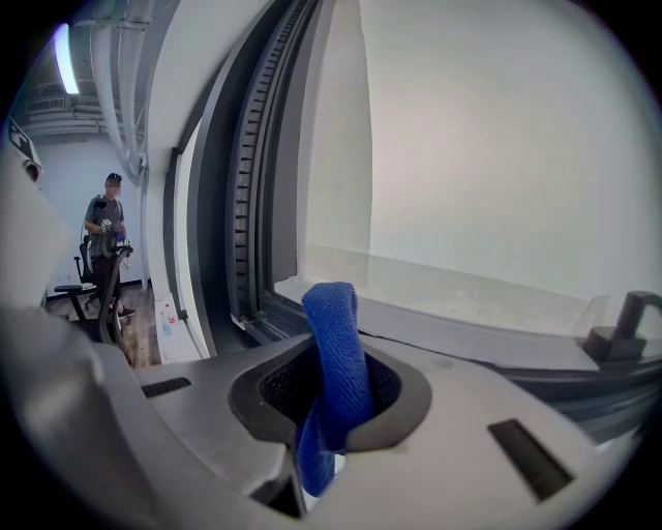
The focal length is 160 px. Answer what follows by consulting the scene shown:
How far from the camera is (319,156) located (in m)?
0.168

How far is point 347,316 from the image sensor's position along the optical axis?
0.073 m

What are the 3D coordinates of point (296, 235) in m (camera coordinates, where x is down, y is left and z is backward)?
(-0.031, 0.043, -0.182)

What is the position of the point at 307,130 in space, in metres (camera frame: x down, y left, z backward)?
(-0.163, 0.032, -0.162)

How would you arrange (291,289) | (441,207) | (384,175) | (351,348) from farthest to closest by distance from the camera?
(291,289) → (384,175) → (441,207) → (351,348)

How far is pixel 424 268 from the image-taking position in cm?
12.7

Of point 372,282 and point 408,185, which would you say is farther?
point 372,282

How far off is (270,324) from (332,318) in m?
0.101

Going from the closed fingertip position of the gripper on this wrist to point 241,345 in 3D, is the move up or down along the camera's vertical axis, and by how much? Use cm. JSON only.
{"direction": "down", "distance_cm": 6.0}

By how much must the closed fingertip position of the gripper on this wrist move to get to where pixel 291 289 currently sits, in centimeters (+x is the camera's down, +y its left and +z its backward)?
(-2.2, 3.9, -6.0)

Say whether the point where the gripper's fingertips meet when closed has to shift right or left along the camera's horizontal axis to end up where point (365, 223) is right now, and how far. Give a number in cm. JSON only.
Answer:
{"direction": "right", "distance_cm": 4.0}

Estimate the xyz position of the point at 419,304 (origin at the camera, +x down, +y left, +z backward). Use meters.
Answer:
(0.041, -0.081, -0.132)

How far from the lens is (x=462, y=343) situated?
86mm

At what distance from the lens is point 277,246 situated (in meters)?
0.163

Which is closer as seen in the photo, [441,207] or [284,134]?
[441,207]

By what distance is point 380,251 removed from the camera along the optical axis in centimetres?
14.7

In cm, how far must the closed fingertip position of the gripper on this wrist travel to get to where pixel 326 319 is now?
3.9

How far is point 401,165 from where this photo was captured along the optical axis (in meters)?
0.124

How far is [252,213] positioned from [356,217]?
104 millimetres

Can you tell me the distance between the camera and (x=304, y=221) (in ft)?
0.620

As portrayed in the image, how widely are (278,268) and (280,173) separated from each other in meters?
0.103

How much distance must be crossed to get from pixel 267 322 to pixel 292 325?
1.26 inches

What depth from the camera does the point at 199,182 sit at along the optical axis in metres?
0.119

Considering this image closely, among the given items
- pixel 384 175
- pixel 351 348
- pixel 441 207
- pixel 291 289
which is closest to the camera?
pixel 351 348

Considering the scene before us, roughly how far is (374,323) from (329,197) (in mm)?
137

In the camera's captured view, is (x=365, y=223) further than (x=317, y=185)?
No

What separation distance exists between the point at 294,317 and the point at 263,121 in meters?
0.203
